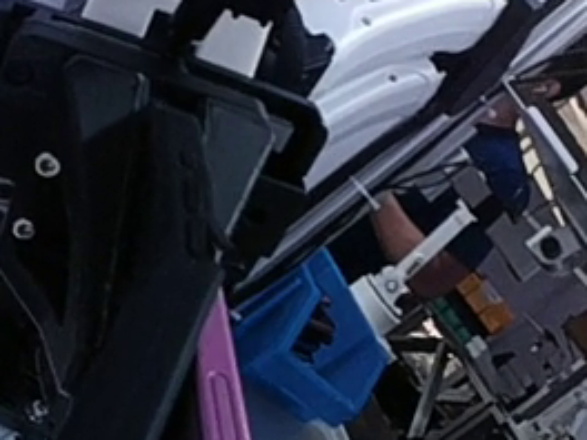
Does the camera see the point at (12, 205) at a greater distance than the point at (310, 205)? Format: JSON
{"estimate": false}
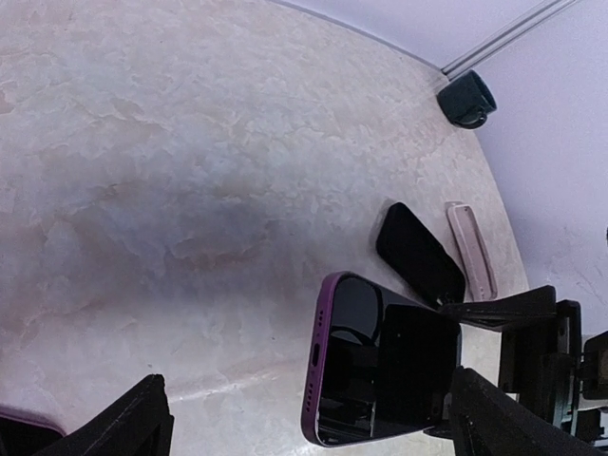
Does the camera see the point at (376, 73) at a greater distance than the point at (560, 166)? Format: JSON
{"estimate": false}
